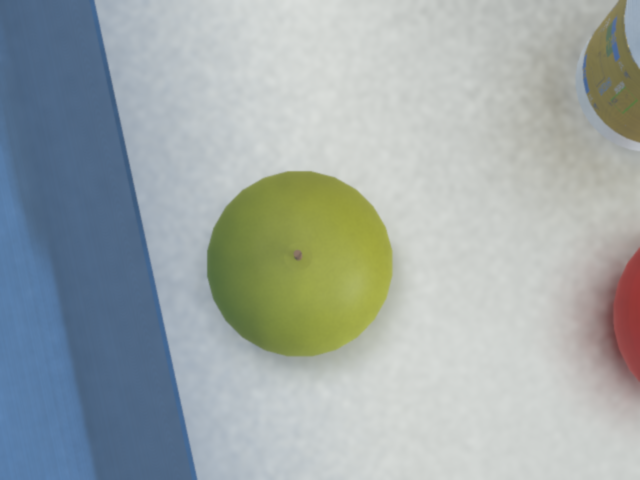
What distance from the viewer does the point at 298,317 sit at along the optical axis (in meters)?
0.457

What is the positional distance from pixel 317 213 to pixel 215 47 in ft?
0.306

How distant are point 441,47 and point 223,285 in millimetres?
124

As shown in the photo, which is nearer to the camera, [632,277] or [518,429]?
[632,277]

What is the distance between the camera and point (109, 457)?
562mm

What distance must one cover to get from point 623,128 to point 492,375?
9.7 cm

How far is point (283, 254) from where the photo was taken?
17.86 inches

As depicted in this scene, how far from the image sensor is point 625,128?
1.603 ft

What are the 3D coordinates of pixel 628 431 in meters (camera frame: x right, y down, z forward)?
(0.108, 0.067, 0.505)

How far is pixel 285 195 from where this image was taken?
1.515 ft

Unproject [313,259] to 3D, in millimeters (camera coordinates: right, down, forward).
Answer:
(-2, 6, 454)

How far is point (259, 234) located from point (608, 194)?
0.441ft

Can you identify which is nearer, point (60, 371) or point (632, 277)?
point (632, 277)

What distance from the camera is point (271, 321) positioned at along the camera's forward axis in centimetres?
45.9

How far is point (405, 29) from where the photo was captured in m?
0.519

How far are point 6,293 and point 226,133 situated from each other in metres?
0.113

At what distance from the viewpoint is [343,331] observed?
46.5 centimetres

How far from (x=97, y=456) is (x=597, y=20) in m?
0.242

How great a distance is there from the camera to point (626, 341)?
1.533 feet

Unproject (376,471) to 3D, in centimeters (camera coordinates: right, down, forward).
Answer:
(2.0, 8.1, 50.4)
